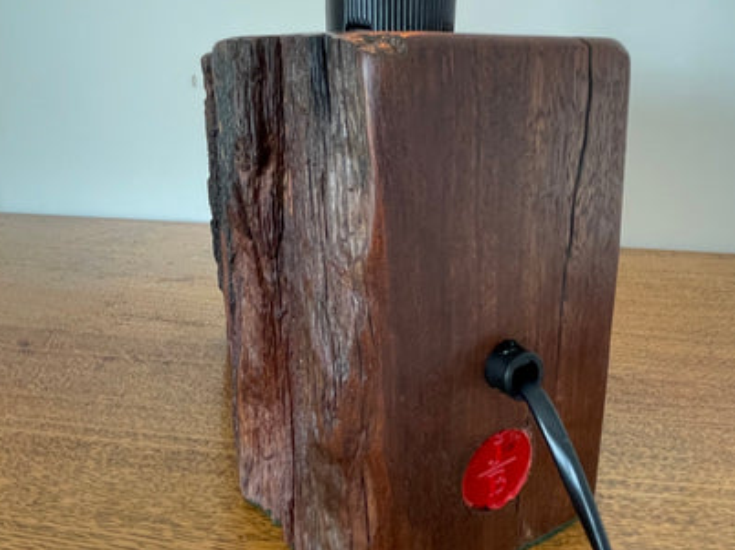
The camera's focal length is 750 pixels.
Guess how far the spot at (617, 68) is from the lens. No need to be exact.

Depth: 0.20 m.

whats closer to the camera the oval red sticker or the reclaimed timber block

The nearer one is the reclaimed timber block.

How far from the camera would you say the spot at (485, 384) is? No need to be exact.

The spot at (485, 384) sits about 0.19 m away.

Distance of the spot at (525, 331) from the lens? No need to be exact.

About 0.20 m.

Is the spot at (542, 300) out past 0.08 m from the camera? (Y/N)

Y.

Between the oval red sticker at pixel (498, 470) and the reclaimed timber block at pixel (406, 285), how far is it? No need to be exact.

About 0.06 m apart.

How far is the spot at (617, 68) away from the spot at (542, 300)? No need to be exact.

It comes to 0.06 m.

